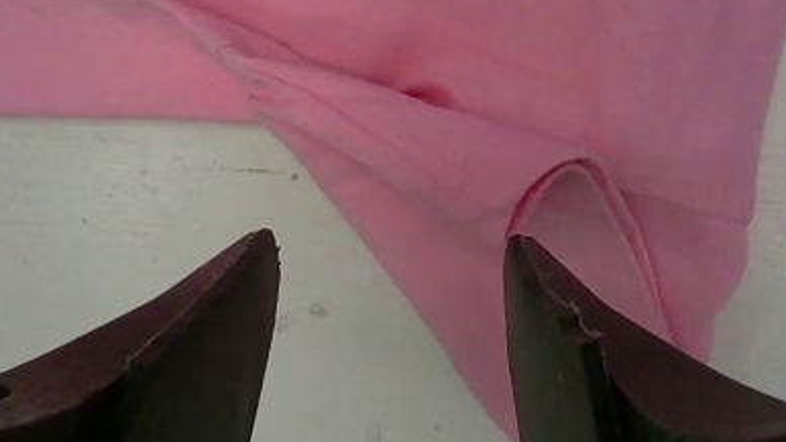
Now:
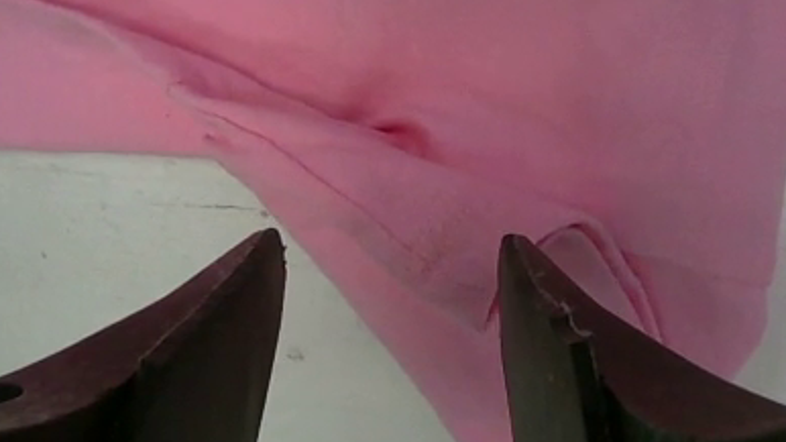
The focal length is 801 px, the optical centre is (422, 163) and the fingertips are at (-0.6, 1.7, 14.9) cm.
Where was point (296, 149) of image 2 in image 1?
[335, 100]
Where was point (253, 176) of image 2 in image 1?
[293, 128]
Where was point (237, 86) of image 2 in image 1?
[279, 54]
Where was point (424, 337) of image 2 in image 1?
[439, 283]
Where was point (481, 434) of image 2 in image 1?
[491, 379]
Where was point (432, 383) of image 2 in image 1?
[446, 330]
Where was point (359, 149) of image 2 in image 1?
[390, 100]
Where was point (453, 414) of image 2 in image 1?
[465, 359]
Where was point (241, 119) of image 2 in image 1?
[286, 76]
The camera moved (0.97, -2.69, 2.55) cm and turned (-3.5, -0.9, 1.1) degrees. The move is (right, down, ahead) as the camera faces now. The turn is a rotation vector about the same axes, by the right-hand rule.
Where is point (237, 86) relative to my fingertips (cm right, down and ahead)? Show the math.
Match in image 1: (279, 54)
Lens distortion: small
Corrected for the turn = (279, 54) rotated by (3.5, 0.9, -1.1) degrees = (288, 7)
Disparity in y = 7 − 86 = -79 px
Pixels from centre = 7 − 163 = -156 px
Depth = (focal length × move down − pixels from centre × move ahead) / disparity = (801 × (-2.69) − (-156) × 2.55) / (-79) = (-2154.69 − (-397.8)) / (-79) = -1756.89 / (-79) = 22.2 cm
Right of the camera = (x − centre x) × depth / focal length = (237 − 422) × 22.2 / 801 = -5.1 cm
Down from the camera = (y − centre y) × depth / focal length = (86 − 163) × 22.2 / 801 = -2.1 cm
Offset = (right, down, depth) − fingertips = (-5.1, -2.1, 22.2) − (-0.6, 1.7, 14.9) = (-4.5, -3.8, 7.3) cm
Between the fingers? no
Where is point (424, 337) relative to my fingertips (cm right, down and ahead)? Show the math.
Match in image 1: (439, 283)
Lens distortion: small
Corrected for the turn = (439, 283) rotated by (3.5, 0.9, -1.1) degrees = (453, 233)
Disparity in y = 233 − 337 = -104 px
Pixels from centre = 233 − 163 = 70 px
Depth = (focal length × move down − pixels from centre × move ahead) / disparity = (801 × (-2.69) − 70 × 2.55) / (-104) = (-2154.69 − 178.5) / (-104) = -2333.19 / (-104) = 22.4 cm
Right of the camera = (x − centre x) × depth / focal length = (424 − 422) × 22.4 / 801 = 0.1 cm
Down from the camera = (y − centre y) × depth / focal length = (337 − 163) × 22.4 / 801 = 4.9 cm
Offset = (right, down, depth) − fingertips = (0.1, 4.9, 22.4) − (-0.6, 1.7, 14.9) = (0.7, 3.2, 7.5) cm
Between the fingers? no
